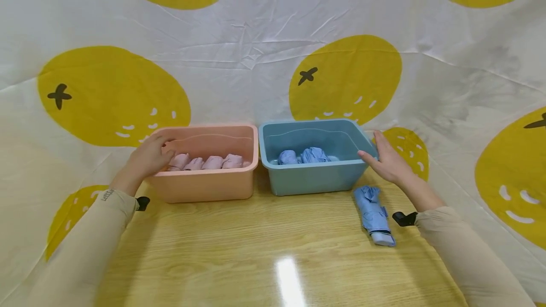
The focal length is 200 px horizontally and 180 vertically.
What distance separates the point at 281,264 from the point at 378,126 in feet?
1.953

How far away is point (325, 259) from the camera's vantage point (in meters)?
0.476

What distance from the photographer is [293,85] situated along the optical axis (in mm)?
563

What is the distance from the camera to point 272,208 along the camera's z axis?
1.947 ft

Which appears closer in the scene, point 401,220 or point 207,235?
point 401,220

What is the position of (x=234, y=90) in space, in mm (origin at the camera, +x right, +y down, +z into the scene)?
(-111, -194, 554)

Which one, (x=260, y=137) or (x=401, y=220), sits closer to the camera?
(x=401, y=220)

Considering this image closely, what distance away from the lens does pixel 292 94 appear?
1.923 ft

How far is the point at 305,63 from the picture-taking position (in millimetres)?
522

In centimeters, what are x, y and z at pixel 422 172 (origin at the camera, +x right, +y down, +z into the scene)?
(48.9, 7.2, 65.1)

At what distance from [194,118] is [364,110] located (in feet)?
1.824

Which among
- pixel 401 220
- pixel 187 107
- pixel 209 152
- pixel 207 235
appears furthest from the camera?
pixel 209 152

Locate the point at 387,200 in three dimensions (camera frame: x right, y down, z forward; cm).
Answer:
(35.4, 16.6, 61.7)

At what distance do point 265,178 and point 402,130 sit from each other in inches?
20.32

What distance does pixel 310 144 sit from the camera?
722mm

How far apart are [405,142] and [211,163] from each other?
68.7cm

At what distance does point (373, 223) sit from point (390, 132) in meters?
0.408

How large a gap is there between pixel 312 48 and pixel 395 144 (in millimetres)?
508

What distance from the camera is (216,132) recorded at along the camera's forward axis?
685mm

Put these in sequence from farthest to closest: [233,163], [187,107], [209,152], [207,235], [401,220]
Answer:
[209,152] → [233,163] → [187,107] → [207,235] → [401,220]

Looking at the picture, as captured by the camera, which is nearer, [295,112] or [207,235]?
[207,235]

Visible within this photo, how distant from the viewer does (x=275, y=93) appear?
22.70 inches

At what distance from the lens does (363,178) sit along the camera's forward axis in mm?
659
